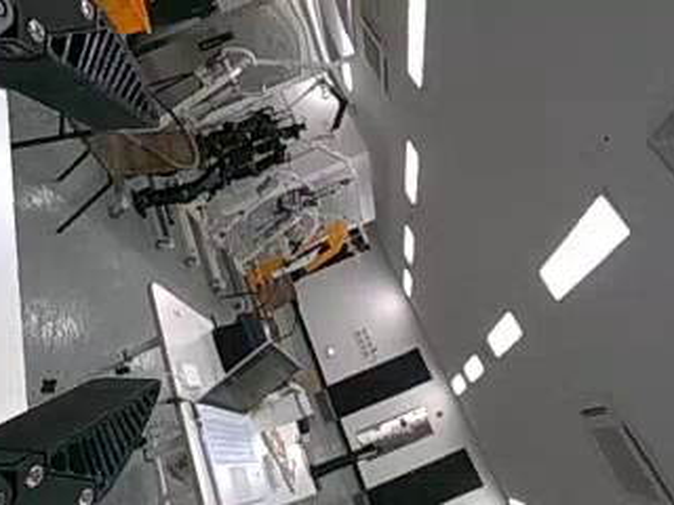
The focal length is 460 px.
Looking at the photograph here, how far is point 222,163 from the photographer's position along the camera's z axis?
332.8 centimetres

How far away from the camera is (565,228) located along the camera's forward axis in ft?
10.301

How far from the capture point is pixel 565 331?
12.370ft

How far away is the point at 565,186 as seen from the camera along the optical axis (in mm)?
2939

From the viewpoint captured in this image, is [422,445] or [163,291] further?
[422,445]

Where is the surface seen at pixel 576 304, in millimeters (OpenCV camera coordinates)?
(1766, 383, 3417)

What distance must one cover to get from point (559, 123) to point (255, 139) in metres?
1.961

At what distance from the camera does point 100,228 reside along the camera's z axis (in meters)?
2.614

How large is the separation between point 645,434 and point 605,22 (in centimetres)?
273.9

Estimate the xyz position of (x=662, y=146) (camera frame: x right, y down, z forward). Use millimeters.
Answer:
(1444, -473, 2050)

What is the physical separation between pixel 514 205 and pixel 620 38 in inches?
69.12

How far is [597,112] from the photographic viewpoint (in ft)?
7.844

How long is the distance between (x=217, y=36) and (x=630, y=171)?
163.43 inches

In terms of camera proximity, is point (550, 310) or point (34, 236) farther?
point (550, 310)

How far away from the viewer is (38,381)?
164.8cm

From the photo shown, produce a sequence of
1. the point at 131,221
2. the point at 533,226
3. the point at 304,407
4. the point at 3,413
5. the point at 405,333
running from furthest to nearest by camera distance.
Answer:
the point at 405,333 > the point at 533,226 > the point at 131,221 > the point at 304,407 > the point at 3,413

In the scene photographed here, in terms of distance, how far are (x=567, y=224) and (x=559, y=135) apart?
637 mm

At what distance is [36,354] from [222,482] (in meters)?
1.109

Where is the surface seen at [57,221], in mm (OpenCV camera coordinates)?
(-1376, -151, 2206)

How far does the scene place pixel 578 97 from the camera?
97.94 inches

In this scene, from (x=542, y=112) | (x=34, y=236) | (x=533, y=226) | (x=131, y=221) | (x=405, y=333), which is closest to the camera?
(x=34, y=236)

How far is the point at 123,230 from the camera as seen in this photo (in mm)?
2940
